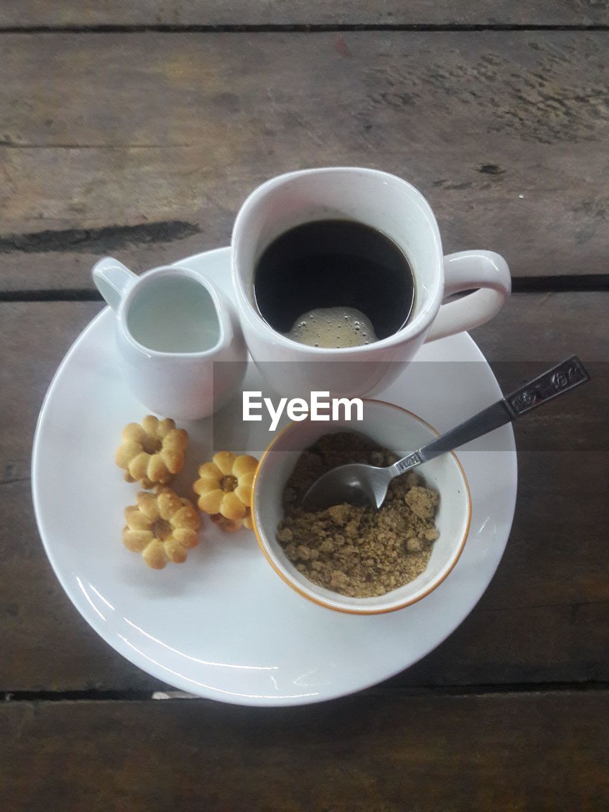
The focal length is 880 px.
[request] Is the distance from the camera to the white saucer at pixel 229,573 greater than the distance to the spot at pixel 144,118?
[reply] No
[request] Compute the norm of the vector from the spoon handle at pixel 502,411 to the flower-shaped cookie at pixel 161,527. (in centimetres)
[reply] 16.7 centimetres
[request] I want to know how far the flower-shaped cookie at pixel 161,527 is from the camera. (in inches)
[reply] 16.4 inches
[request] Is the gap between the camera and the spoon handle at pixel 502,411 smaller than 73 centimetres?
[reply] Yes
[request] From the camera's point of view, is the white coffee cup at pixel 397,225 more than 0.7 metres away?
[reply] No
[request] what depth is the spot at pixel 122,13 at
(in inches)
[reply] 21.0 inches
